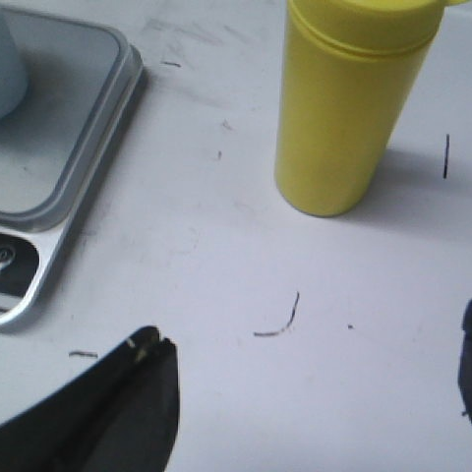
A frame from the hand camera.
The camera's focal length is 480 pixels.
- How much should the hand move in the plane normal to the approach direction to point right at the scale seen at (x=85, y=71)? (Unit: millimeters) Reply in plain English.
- Aligning the claw with the scale seen at (x=85, y=71) in the tool frame takes 139mm to the left and 54mm up.
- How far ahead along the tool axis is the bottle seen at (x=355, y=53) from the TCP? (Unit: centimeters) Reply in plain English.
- Along the gripper's pointing direction, the bottle seen at (x=355, y=53) lies ahead of the fingertips by 9.5cm.
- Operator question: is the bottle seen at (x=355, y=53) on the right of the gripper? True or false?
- True
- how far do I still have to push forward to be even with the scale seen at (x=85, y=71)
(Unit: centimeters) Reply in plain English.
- Projected onto the approach axis, the distance from the fingertips to the scale seen at (x=85, y=71) comes to 21.2cm.
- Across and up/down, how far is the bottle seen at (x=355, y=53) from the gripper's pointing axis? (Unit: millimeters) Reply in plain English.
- The in-plane displacement from the gripper axis to the bottle seen at (x=355, y=53) amounts to 15mm to the right and 67mm up.
